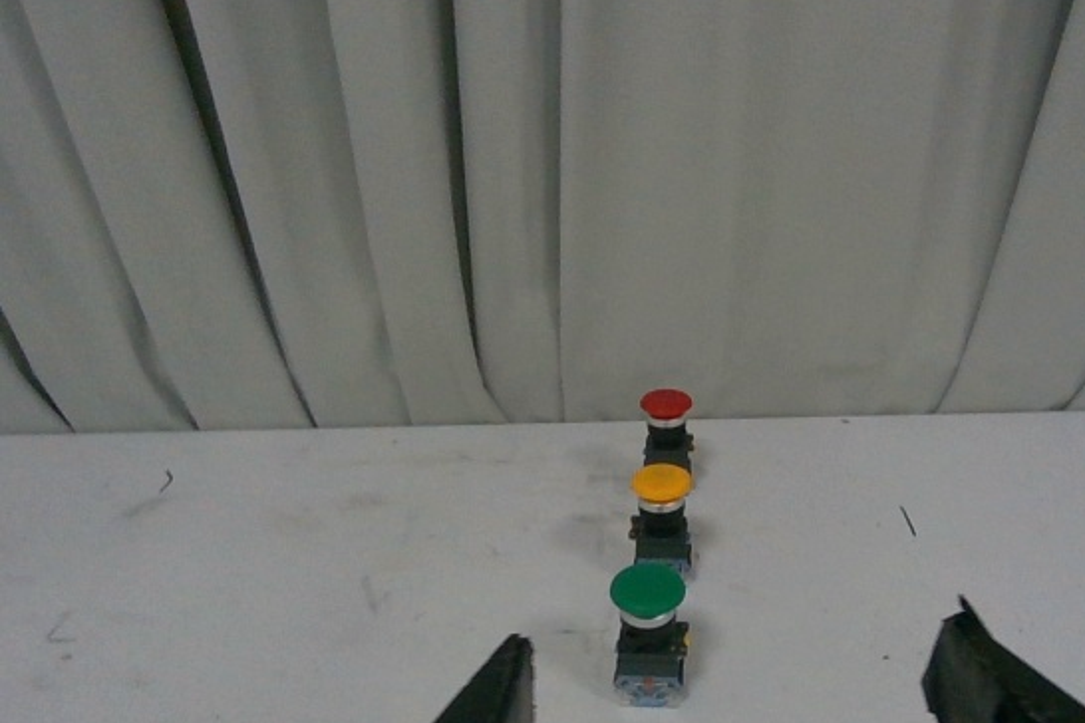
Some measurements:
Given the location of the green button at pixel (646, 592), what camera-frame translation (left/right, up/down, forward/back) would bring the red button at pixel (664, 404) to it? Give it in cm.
left 1.5, down 10.8, back 18.3
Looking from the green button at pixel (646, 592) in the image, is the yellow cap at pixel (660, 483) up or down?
up
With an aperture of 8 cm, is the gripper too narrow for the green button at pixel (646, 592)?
No
